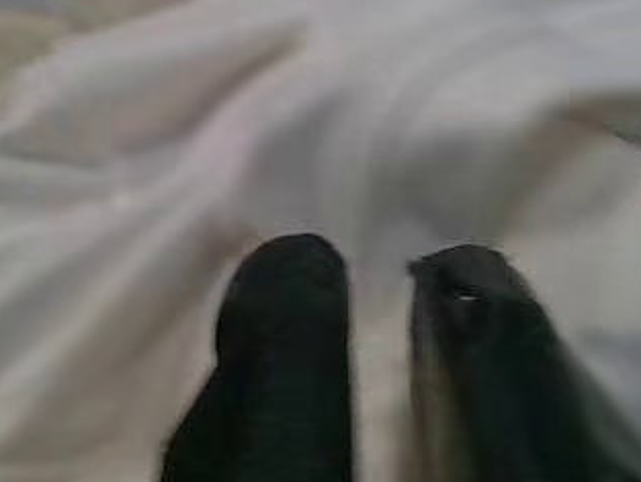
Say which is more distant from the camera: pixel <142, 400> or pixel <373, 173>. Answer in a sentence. Out of pixel <142, 400> and pixel <373, 173>, the one further from the camera is pixel <142, 400>.
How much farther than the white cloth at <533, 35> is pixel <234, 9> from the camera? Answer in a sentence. The front-to-back separation from the white cloth at <533, 35> back to pixel <234, 9> is 2.3 inches.
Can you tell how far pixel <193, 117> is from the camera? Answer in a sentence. The range from the camera to pixel <193, 117> is 7.5 inches.
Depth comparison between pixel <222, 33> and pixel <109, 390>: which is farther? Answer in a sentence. Depth comparison of pixel <222, 33> and pixel <109, 390>: the farther is pixel <222, 33>.
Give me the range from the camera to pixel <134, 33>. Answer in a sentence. The distance from the camera to pixel <134, 33> is 7.7 inches.
